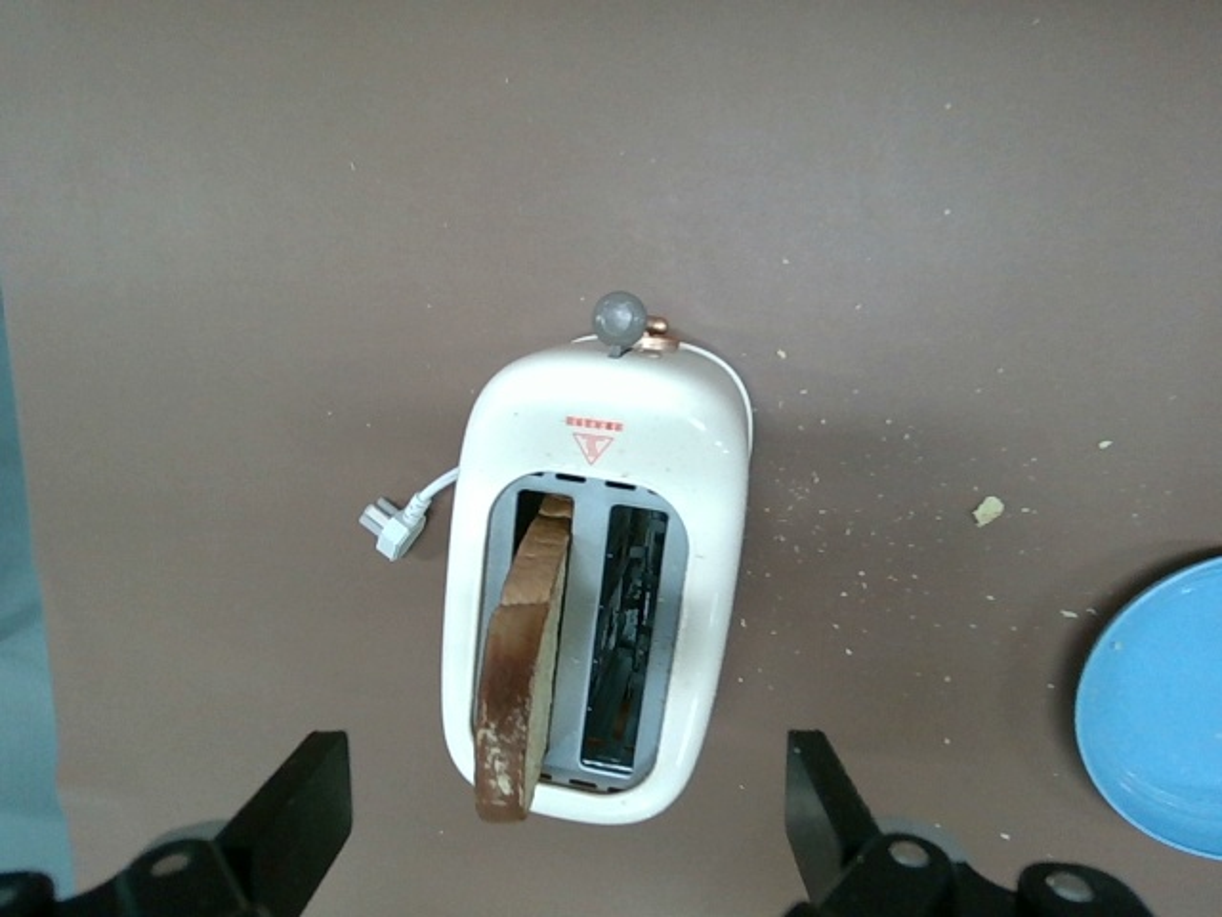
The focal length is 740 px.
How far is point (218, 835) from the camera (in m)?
0.113
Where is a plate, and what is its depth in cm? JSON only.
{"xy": [1148, 717], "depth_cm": 45.1}
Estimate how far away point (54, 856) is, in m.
0.617
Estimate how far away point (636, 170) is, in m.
0.439
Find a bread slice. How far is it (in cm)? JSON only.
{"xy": [520, 648], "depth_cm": 26.5}
